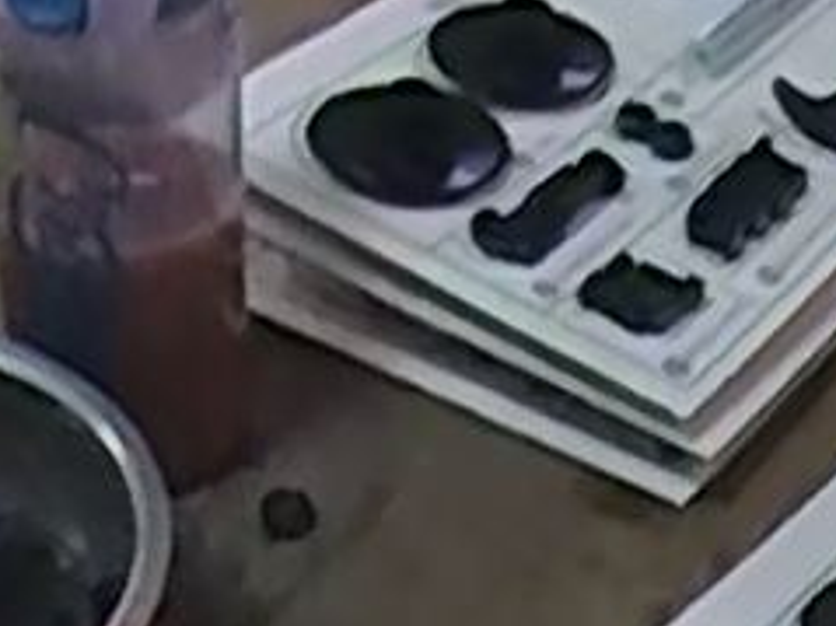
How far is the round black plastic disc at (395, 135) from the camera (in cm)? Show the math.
Endpoints: (318, 106), (493, 181)
Real span ≈ 6.8 cm
Apparent span = √((493 − 318)² + (181 − 106)²) = 190 px
Focal length ≈ 2190 px
Depth = focal length × real span ÷ apparent span = 2190 × 6.8 ÷ 190 = 78.4 cm
